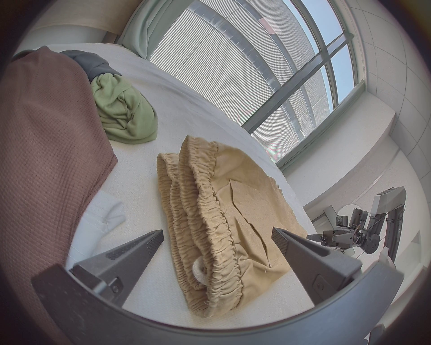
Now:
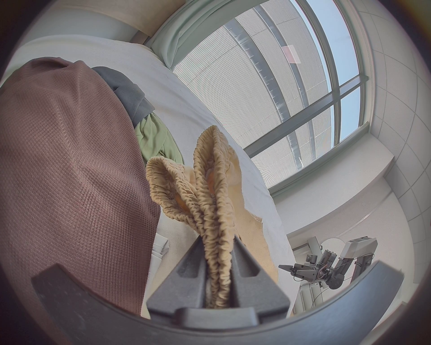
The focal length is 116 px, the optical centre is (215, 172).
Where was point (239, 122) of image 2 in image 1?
[230, 99]
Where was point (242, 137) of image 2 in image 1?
[238, 115]
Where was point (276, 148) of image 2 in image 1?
[274, 119]
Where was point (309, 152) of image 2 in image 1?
[308, 121]
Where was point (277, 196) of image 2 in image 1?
[285, 169]
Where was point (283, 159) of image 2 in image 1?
[284, 130]
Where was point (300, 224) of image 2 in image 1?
[313, 195]
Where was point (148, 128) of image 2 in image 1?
[105, 79]
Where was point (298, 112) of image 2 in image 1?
[288, 79]
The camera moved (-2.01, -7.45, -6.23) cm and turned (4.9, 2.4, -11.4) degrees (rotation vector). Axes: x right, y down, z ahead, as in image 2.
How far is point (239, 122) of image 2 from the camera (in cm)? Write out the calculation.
In image 1: (230, 99)
Lens distortion: too large to triangulate
Estimated depth ≈ 127.5 cm
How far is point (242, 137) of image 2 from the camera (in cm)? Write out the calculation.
In image 1: (238, 115)
Lens distortion: too large to triangulate
Estimated depth ≈ 143.5 cm
